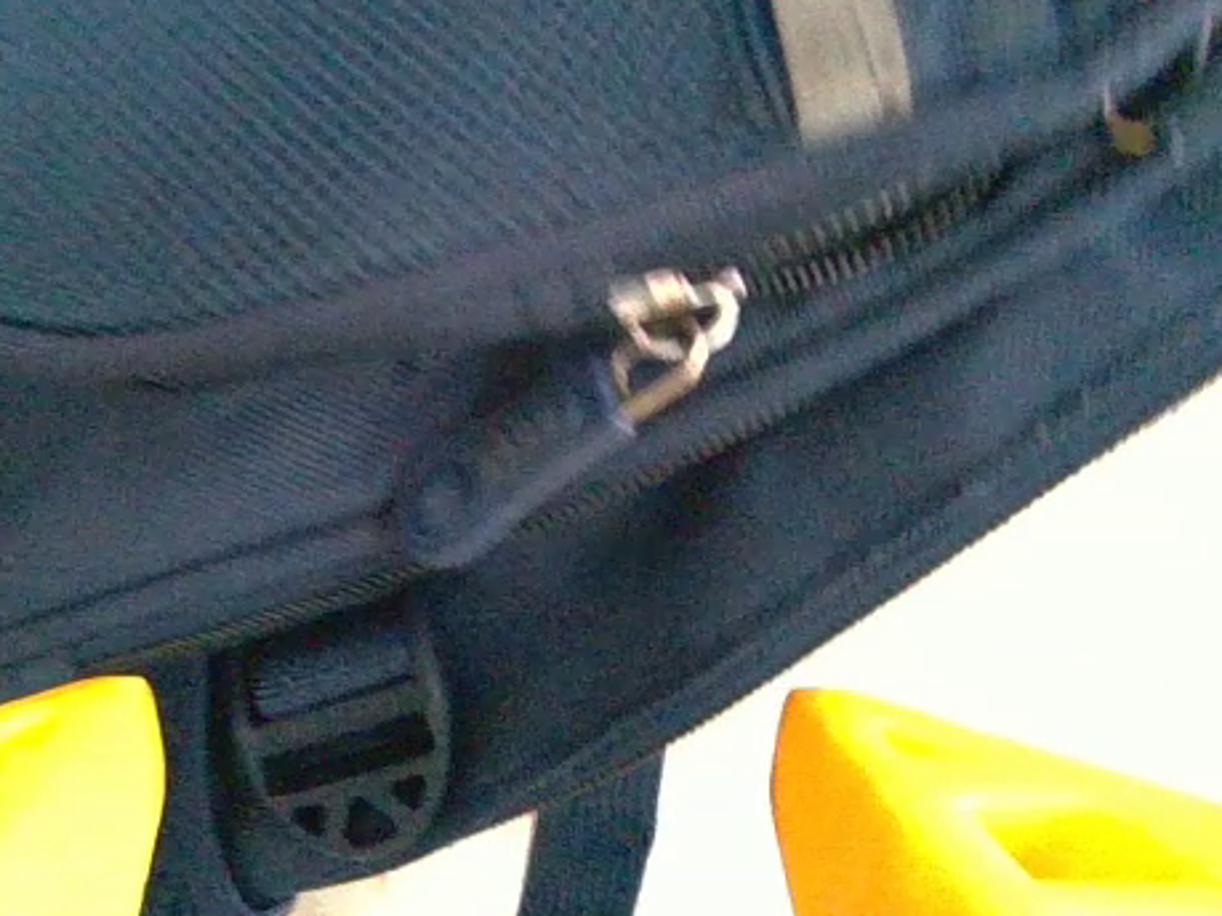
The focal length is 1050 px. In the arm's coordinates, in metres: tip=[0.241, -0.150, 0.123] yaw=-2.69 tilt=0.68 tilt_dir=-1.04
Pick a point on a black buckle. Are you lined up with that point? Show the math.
Black buckle: pixel (331, 736)
Going straight down, the gripper lands at: (489, 692)
Offset right in the picture ≈ -0.021 m
Offset up in the picture ≈ -0.006 m
Picture right, in the arm's axes = (cos(yaw), sin(yaw)) = (cos(-2.69), sin(-2.69)) = (-0.900, -0.436)
Picture up, in the arm's axes = (-sin(yaw), cos(yaw)) = (0.436, -0.900)
Move = offset right × picture right + offset up × picture up = -0.021 × (-0.900, -0.436) + (-0.006) × (0.436, -0.900) = (0.016, 0.015) m
New position = tip + move = (0.241, -0.150) + (0.016, 0.015) = (0.257, -0.135) m
Length of the move = √(0.016² + 0.015²) = 0.022 m
Lined up (within 0.02 m)? 0.022 ≥ 0.02, so no
